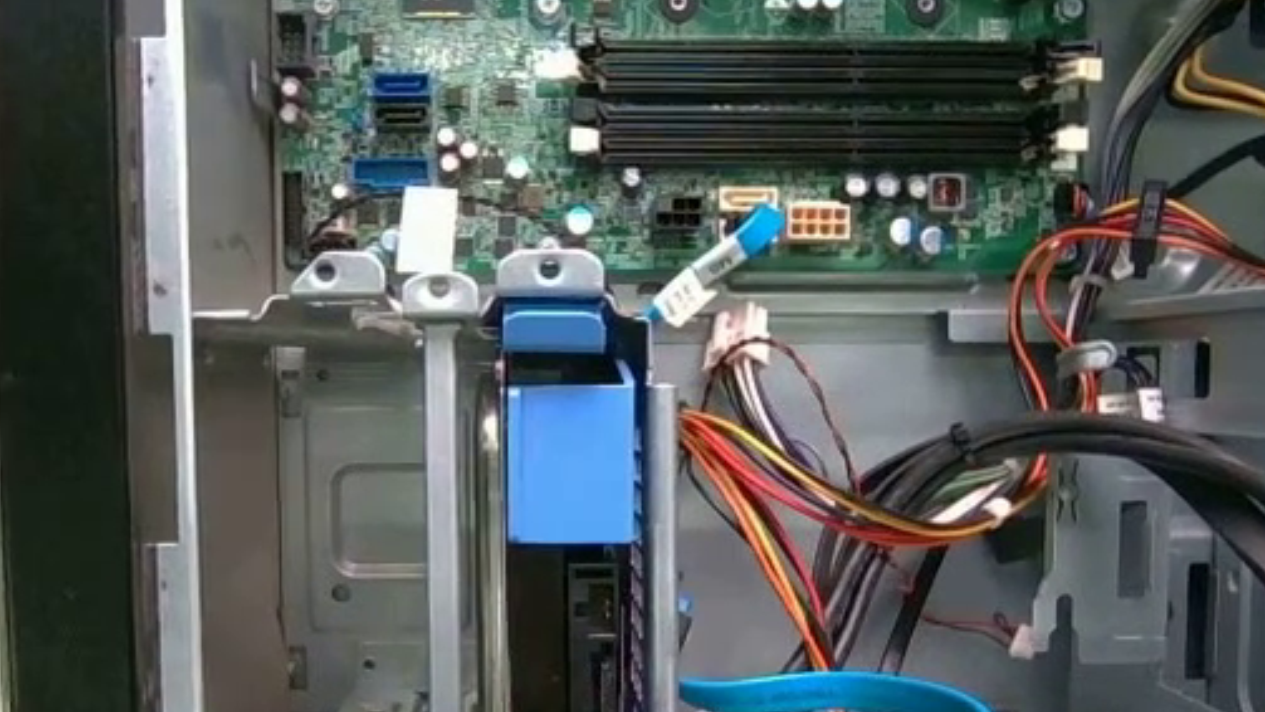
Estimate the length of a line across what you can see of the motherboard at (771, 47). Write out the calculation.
Real span ≈ 23.6 cm
Endpoints: (277, 47), (1082, 47)
Span in pixels = 1082 - 277 = 805 px
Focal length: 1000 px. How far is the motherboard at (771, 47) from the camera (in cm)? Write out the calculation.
Depth = focal length · real span / span in pixels = 1000 · 23.6 / 805 = 29.3 cm
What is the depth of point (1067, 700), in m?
0.33
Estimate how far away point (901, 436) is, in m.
0.32
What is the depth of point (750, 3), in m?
0.30
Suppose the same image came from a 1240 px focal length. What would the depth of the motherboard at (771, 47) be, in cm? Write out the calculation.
Depth = focal length · real span / span in pixels = 1240 · 23.6 / 805 = 36.4 cm
